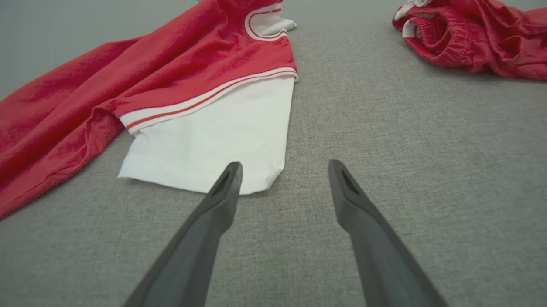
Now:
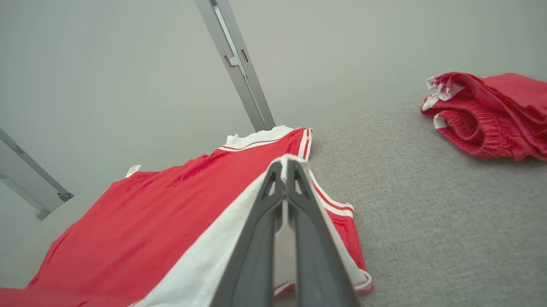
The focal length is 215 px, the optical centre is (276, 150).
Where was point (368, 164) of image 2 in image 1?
[327, 65]
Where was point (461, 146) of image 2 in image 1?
[424, 53]
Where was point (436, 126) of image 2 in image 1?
[404, 34]
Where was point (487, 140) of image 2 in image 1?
[452, 41]
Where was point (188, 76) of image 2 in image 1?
out of view
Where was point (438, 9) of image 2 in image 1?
out of view
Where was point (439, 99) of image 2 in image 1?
[413, 6]
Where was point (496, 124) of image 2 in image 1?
[465, 28]
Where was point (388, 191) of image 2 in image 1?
[341, 89]
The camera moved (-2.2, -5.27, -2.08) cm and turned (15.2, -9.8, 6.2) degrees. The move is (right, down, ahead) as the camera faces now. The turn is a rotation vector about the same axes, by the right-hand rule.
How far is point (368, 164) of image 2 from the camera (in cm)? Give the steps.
Same point in image 1: (327, 65)
Lens distortion: small
Without the rotation = (327, 65) rotated by (-15.2, 9.8, -6.2) degrees = (356, 117)
Parallax in y = 117 − 164 = -47 px
Pixels from centre = 117 − 150 = -33 px
Depth = (focal length × move down − pixels from centre × move ahead) / parallax = (215 × (-5.27) − (-33) × (-2.08)) / (-47) = (-1133.05 − 68.64) / (-47) = -1201.69 / (-47) = 25.6 cm
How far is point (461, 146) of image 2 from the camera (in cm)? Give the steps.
Same point in image 1: (424, 53)
Lens distortion: small
Without the rotation = (424, 53) rotated by (-15.2, 9.8, -6.2) degrees = (458, 90)
Parallax in y = 90 − 146 = -56 px
Pixels from centre = 90 − 150 = -60 px
Depth = (focal length × move down − pixels from centre × move ahead) / parallax = (215 × (-5.27) − (-60) × (-2.08)) / (-56) = (-1133.05 − 124.8) / (-56) = -1257.85 / (-56) = 22.5 cm
